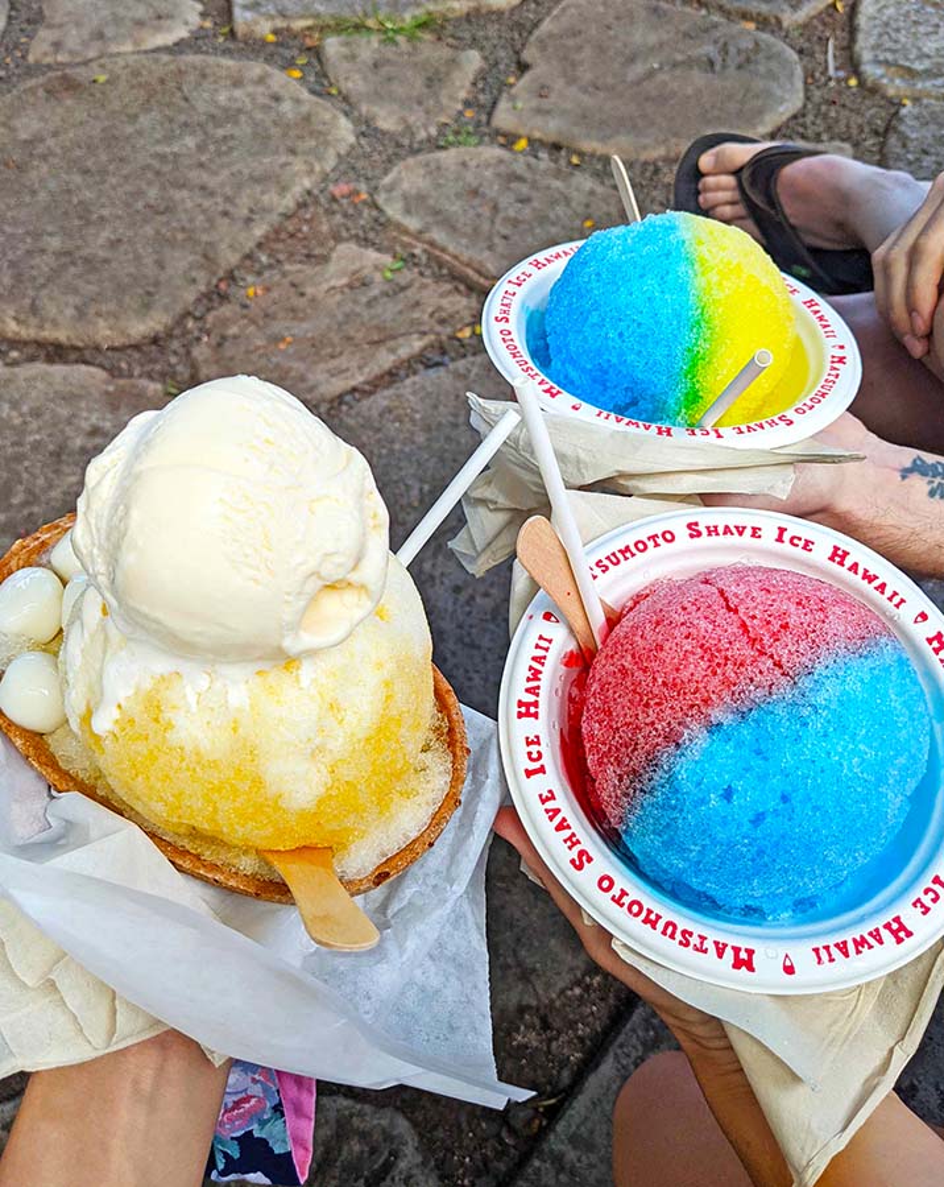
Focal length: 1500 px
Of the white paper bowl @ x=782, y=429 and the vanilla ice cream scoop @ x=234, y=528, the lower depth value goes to the vanilla ice cream scoop.
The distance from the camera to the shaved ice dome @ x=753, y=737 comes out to 47.8 centimeters.
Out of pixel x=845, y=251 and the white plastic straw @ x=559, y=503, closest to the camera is the white plastic straw @ x=559, y=503.
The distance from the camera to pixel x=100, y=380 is 84.4 centimeters.
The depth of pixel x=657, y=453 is 56.3 centimeters.
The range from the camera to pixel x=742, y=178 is 83.5 centimeters.
